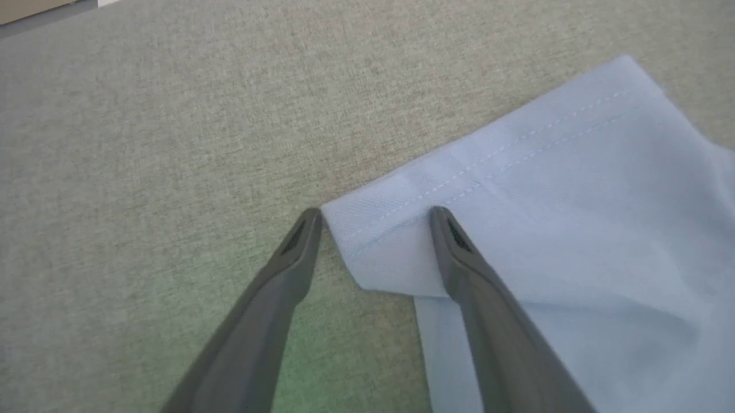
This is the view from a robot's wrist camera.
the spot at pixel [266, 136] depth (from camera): 10 centimetres
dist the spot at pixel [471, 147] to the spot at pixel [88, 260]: 14 centimetres
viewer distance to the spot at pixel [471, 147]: 10 centimetres
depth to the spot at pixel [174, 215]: 9 centimetres
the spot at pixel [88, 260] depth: 9 centimetres
